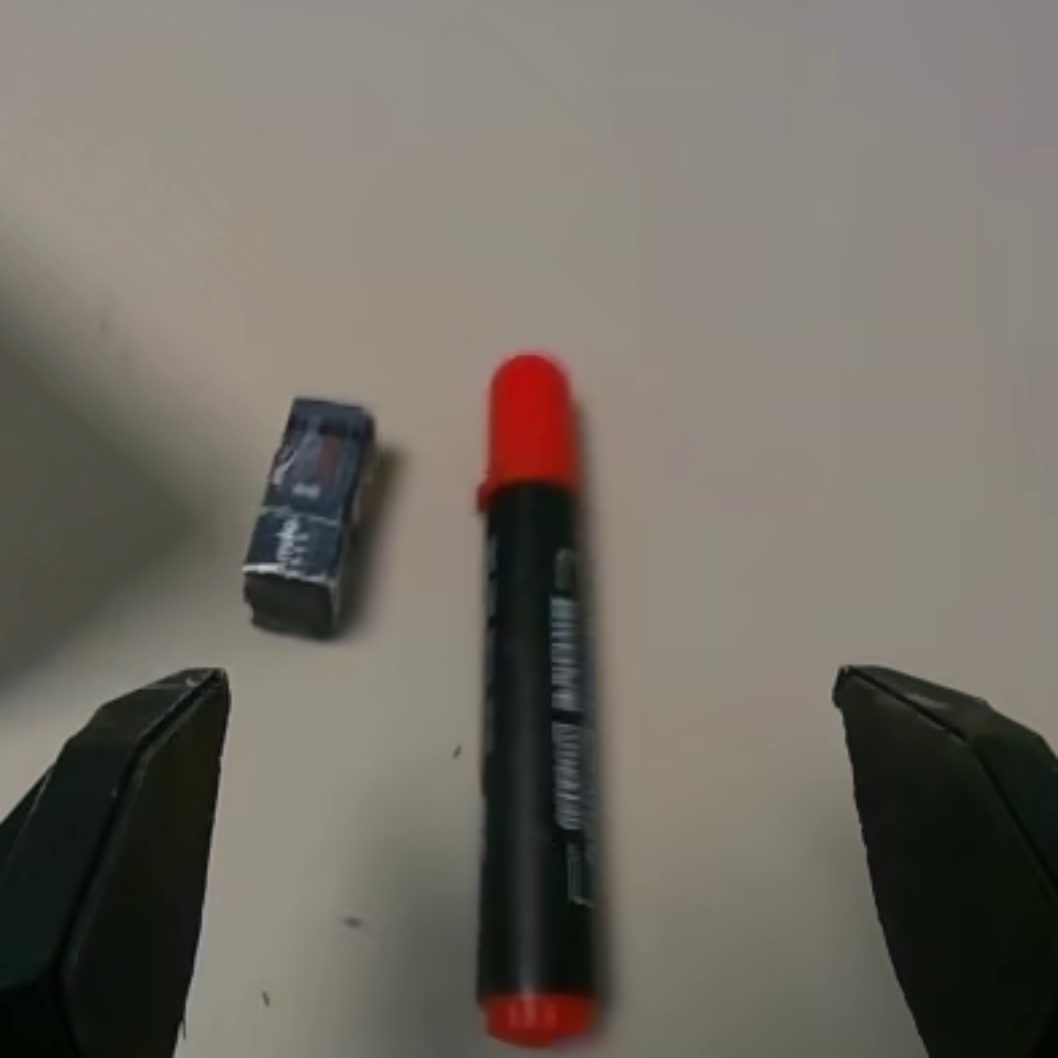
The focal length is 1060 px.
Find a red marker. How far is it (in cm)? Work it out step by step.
Location: (539, 741)
Opposite edges: (483, 699), (593, 699)
Size in pixels = 593 - 483 = 110 px
Physical size ≈ 1.8 cm
Depth = focal length · physical size / size in pixels = 1060 · 1.8 / 110 = 17.3 cm
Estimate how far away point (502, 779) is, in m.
0.17
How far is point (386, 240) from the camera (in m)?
0.23
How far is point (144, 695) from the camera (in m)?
0.11
